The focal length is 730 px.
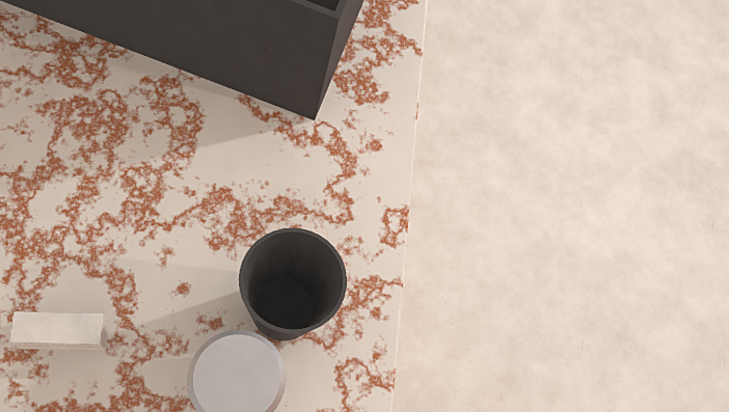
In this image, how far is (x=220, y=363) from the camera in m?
0.49

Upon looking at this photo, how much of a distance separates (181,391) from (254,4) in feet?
1.04

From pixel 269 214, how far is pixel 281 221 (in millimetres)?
13

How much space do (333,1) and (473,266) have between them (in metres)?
0.70

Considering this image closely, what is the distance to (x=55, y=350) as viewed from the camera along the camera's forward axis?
586 mm

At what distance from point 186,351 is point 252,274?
3.81 inches

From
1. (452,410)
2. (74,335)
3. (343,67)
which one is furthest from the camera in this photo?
(452,410)

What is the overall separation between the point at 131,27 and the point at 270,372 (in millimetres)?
347

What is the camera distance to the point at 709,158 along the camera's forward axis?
149.6cm

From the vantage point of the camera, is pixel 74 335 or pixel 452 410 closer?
pixel 74 335

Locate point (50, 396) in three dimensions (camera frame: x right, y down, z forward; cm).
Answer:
(-25.0, 15.2, 57.4)

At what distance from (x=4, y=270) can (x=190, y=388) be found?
0.756 feet

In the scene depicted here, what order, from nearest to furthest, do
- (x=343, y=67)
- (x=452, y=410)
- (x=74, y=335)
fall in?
(x=74, y=335), (x=343, y=67), (x=452, y=410)

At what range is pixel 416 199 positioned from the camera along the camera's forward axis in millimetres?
1353

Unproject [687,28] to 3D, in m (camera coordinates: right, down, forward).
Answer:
(0.709, -0.390, 1.603)

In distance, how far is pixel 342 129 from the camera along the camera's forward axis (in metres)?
0.70

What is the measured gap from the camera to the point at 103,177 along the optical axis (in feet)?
2.10

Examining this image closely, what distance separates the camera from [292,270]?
614mm

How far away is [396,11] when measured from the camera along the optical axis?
754 mm

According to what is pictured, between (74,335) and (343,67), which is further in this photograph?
(343,67)

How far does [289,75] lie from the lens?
2.081 ft

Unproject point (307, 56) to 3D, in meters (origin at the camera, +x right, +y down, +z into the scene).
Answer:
(-0.047, -0.124, 0.598)
